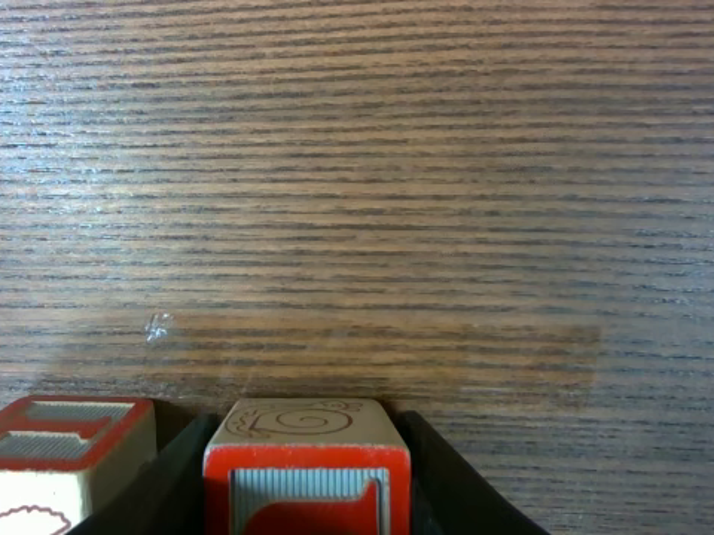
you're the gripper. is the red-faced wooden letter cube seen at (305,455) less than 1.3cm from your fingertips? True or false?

False.

